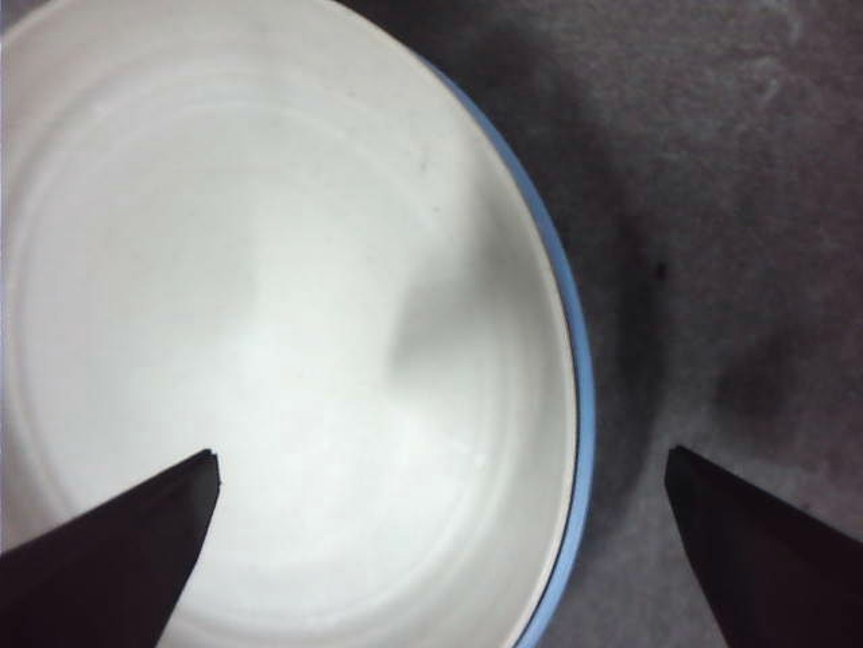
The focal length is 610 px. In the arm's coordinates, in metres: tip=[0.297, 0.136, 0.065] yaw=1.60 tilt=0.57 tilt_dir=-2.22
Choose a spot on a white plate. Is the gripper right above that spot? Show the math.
White plate: at (277, 263)
Where the gripper would land: (499, 439)
Gap right in the picture ≈ -0.067 m
Gap up in the picture ≈ 0.045 m
Picture right, in the arm's axes = (cos(yaw), sin(yaw)) = (cos(1.60), sin(1.60)) = (-0.029, 1.000)
Picture up, in the arm's axes = (-sin(yaw), cos(yaw)) = (-1.000, -0.029)
Move = gap right * picture right + gap up * picture up = -0.067 * (-0.029, 1.000) + 0.045 * (-1.000, -0.029) = (-0.043, -0.068) m
Target = tip + move = (0.297, 0.136) + (-0.043, -0.068) = (0.254, 0.068) m
Length of the move = sqrt((-0.043)^2 + (-0.068)^2) = 0.080 m
Lined up (within 0.02 m)? 0.080 >= 0.02, so no
